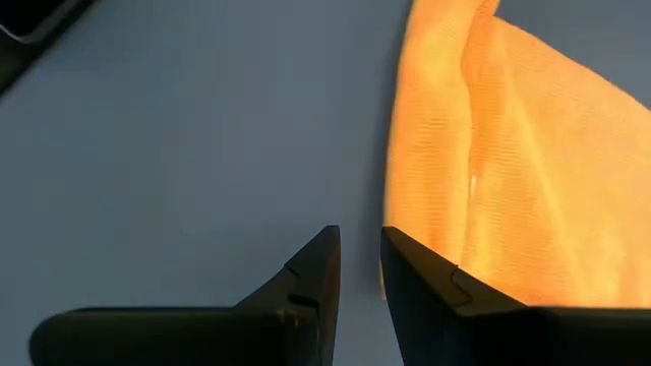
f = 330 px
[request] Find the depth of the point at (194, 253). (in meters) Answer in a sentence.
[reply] The point at (194, 253) sits 0.133 m from the camera.
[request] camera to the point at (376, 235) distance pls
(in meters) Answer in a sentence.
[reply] The distance between the lens and the point at (376, 235) is 0.160 m.
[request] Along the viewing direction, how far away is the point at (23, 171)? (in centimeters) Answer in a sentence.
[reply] In camera coordinates, the point at (23, 171) has a depth of 11.9 cm.
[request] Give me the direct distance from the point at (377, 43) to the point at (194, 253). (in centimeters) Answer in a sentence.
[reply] The actual distance between the point at (377, 43) and the point at (194, 253) is close to 13.8 cm.
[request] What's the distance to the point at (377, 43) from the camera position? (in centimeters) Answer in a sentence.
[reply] The estimated depth of the point at (377, 43) from the camera is 17.7 cm.
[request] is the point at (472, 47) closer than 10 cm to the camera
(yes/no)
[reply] no
